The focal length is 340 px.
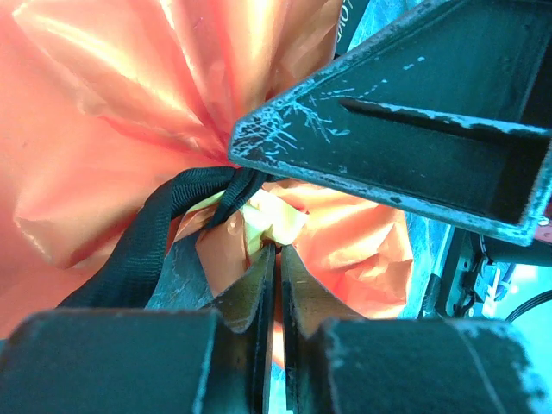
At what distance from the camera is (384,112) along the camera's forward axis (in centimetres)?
8.5

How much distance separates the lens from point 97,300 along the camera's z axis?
77 mm

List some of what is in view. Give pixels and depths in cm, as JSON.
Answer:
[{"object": "black ribbon", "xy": [147, 250], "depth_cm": 8.9}]

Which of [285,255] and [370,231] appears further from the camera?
[370,231]

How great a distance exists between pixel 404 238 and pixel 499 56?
0.327 feet

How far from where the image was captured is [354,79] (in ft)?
0.29

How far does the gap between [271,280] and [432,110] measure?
63mm

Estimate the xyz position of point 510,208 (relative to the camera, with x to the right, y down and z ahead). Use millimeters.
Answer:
(52, 0, 76)

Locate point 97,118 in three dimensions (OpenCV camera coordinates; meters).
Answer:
(-0.061, -0.030, 0.111)

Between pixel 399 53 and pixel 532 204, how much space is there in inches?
1.86

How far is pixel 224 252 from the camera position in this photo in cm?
12.2

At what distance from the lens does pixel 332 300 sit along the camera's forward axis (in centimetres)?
8.5

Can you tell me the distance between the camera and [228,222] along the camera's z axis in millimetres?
118

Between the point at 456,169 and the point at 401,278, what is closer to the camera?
the point at 456,169

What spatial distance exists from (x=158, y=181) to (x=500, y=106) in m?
0.10

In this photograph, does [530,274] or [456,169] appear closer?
[456,169]

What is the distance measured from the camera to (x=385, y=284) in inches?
6.33

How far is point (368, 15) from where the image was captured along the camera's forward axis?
0.755 feet
